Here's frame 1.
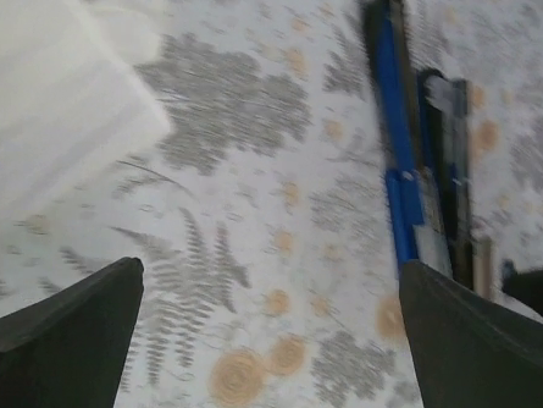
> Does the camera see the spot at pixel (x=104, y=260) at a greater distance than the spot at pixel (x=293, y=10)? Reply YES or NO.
NO
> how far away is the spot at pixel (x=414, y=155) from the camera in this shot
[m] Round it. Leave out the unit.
0.37
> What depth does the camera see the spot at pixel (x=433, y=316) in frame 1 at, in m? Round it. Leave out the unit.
0.12
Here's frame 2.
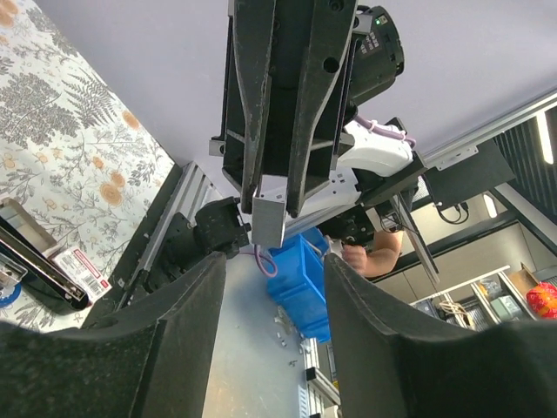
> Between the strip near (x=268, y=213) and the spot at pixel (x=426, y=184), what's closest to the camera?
strip near (x=268, y=213)
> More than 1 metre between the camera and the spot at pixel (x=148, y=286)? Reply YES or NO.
NO
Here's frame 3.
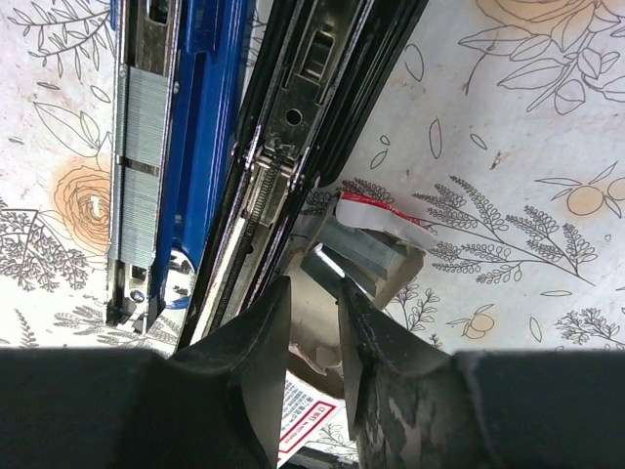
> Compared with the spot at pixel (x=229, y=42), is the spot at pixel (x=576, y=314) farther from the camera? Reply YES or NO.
YES
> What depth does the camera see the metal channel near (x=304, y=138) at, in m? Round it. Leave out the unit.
0.10
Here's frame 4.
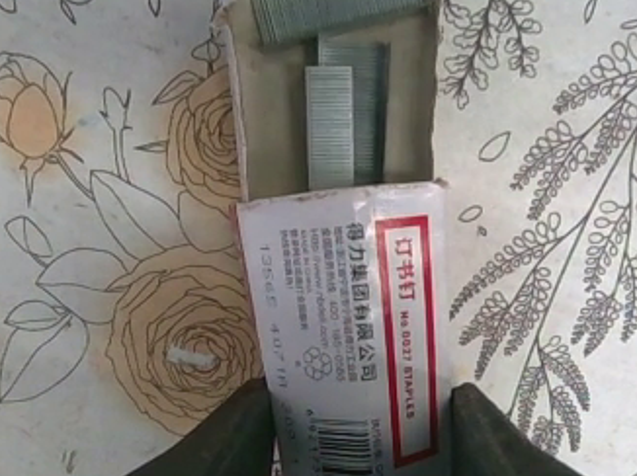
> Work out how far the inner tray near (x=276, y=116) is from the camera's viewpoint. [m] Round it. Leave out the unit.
0.13
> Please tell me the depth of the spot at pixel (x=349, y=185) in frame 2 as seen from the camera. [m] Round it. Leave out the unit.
0.55
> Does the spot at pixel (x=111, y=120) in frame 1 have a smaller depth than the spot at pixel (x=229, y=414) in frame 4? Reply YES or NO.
NO
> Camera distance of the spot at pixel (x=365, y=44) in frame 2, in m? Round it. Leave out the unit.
0.25
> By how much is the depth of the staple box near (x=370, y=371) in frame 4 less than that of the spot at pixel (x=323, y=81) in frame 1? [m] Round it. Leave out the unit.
0.23
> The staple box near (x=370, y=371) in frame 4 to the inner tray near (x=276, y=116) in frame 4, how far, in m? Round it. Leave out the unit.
0.05
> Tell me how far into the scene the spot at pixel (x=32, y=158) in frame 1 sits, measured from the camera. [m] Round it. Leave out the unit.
0.23
